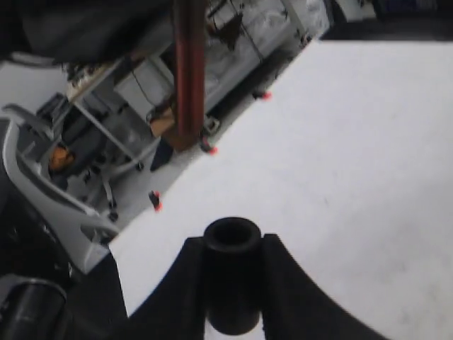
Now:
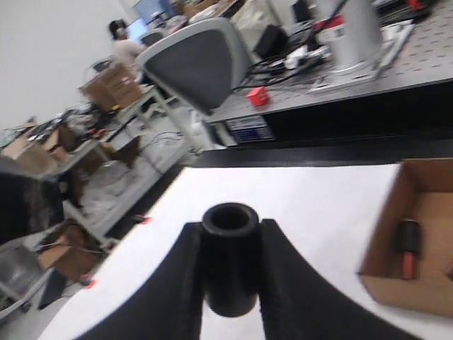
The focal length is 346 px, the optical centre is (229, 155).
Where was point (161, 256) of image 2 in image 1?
[286, 132]
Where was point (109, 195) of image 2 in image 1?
[211, 75]
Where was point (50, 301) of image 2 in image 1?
[159, 165]
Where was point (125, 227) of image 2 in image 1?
[224, 108]
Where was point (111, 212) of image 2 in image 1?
[212, 93]
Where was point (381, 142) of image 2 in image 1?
out of view
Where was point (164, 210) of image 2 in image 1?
[287, 86]
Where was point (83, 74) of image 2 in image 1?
out of view
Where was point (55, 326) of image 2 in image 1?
[181, 183]
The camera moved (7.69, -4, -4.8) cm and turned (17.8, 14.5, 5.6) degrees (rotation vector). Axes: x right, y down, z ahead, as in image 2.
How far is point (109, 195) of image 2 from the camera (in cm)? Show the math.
Same point in image 1: (211, 75)
Lens distortion: small
Corrected for the turn = (211, 75) rotated by (-17.8, -14.5, -5.6) degrees = (118, 190)
Shift in x = 118 − 109 = 9 px, too small to triangulate
Depth by eye ≈ 262.0 cm
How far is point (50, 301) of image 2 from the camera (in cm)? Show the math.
Same point in image 1: (159, 165)
Lens distortion: small
Corrected for the turn = (159, 165) rotated by (-17.8, -14.5, -5.6) degrees = (59, 297)
Shift in x = 59 − 50 = 9 px, too small to triangulate
Depth by eye ≈ 235.1 cm
